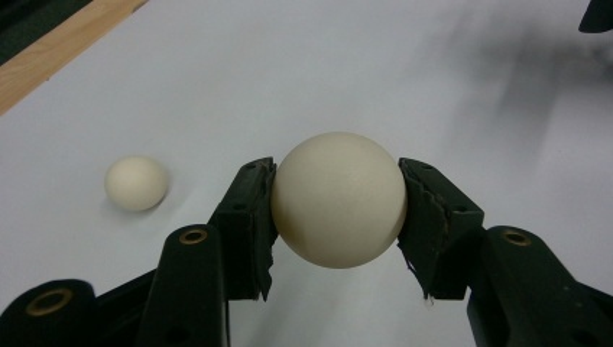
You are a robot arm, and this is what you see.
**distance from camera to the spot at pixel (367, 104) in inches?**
11.1 in

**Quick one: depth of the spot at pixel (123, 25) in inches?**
13.7 in

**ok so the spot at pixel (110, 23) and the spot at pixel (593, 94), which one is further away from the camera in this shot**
the spot at pixel (110, 23)

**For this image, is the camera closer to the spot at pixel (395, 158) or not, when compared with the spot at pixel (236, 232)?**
no

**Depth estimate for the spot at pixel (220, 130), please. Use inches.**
10.7 in

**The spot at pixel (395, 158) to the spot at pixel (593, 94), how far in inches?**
7.8 in

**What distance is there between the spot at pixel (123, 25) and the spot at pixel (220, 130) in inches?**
7.8 in

